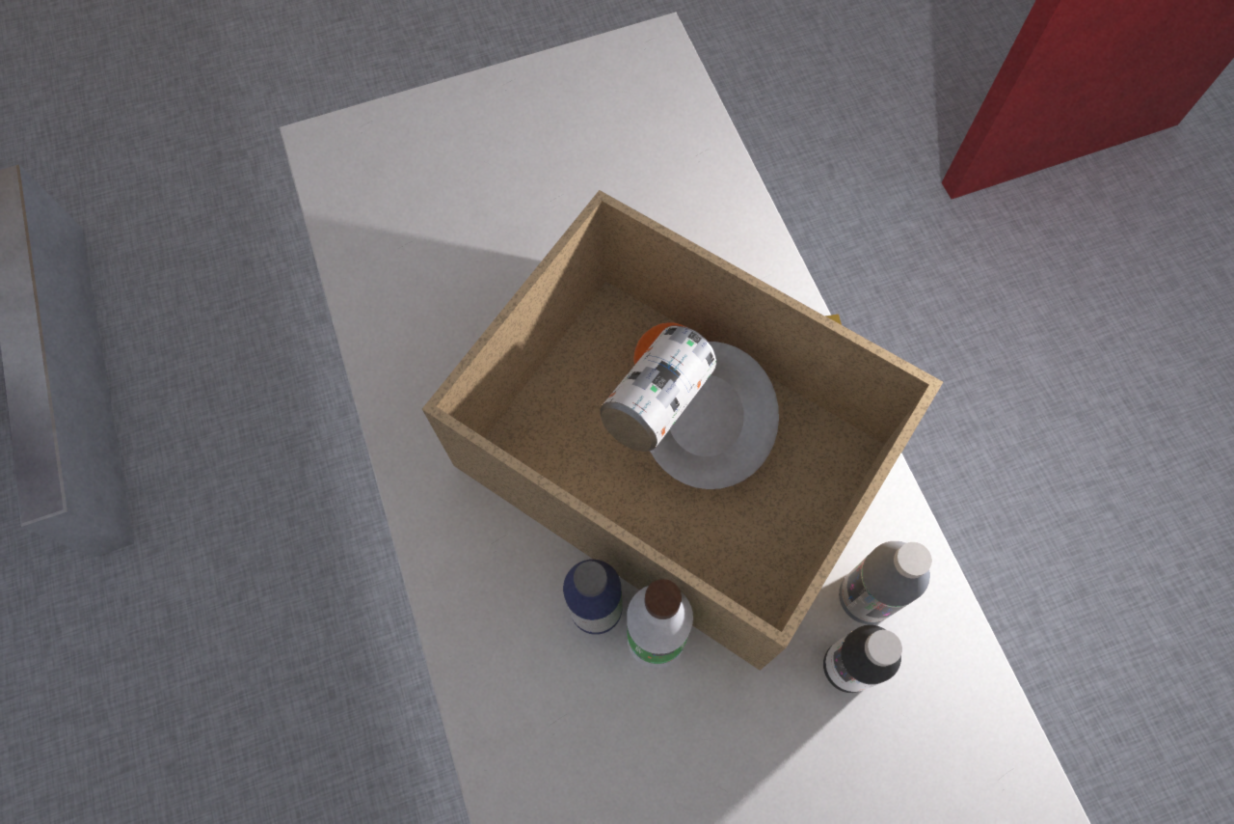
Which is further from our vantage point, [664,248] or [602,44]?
[602,44]

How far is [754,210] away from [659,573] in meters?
0.526

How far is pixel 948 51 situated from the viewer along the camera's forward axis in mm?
2225

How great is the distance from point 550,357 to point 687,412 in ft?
0.622

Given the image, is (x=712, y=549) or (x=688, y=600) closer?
(x=688, y=600)

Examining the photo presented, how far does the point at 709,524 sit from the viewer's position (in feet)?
3.271

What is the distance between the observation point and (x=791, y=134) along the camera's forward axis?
7.017ft

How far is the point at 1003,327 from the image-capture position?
1.942 meters

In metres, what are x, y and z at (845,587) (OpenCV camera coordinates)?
(0.235, 0.180, 0.938)

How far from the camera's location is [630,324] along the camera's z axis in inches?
42.92

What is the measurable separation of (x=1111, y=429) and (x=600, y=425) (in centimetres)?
130.4

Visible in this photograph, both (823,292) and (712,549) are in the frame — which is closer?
(712,549)

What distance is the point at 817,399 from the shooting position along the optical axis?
103.8 cm

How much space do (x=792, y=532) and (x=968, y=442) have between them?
1002 mm

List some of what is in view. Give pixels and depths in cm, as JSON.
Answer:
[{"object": "bottle", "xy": [863, 659], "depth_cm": 82.5}]

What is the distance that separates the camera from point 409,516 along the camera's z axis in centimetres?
100.8

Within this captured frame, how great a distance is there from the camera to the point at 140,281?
6.612 ft

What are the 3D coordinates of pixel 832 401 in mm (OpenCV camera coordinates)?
(241, -11, 1020)
